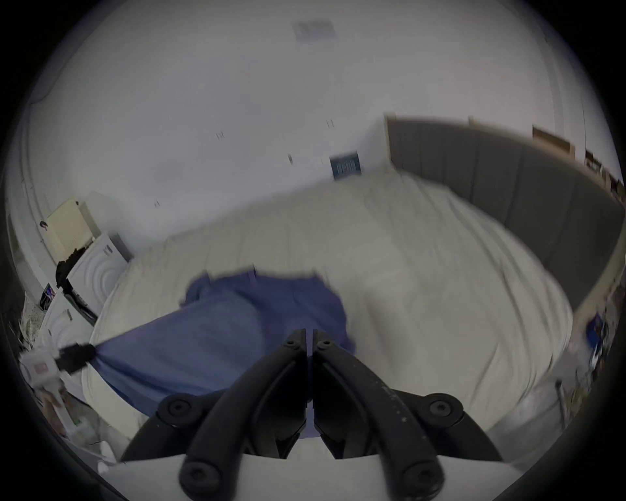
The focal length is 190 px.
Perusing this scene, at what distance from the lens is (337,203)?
27.19 inches

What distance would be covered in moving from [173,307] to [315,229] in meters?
0.551

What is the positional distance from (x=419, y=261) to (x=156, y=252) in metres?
1.329

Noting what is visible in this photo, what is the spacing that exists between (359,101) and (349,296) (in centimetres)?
104.9

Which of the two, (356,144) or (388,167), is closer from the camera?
(388,167)

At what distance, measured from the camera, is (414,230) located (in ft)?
1.541

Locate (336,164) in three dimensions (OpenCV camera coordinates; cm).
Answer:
(14.4, -52.2, 103.5)

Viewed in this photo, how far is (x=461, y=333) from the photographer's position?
248mm

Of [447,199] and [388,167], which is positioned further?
[388,167]

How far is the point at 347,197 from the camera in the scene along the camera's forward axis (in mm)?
712

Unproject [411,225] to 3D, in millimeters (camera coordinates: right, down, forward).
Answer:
(285, -74, 485)

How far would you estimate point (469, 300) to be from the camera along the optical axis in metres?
0.283

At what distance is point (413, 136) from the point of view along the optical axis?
0.641 meters

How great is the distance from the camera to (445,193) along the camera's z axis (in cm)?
51.8

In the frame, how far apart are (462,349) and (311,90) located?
46.80 inches

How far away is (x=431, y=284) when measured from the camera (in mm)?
344

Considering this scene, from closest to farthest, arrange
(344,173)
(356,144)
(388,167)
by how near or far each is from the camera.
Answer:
(388,167)
(356,144)
(344,173)

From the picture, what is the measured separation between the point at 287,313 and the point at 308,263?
16.5 centimetres

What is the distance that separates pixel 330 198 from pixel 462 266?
0.549m

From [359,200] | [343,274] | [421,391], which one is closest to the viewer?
[421,391]

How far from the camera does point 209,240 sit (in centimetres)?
76.8

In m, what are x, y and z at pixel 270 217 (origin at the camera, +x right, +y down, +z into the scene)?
(-0.177, -0.140, 0.754)

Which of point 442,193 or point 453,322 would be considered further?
point 442,193
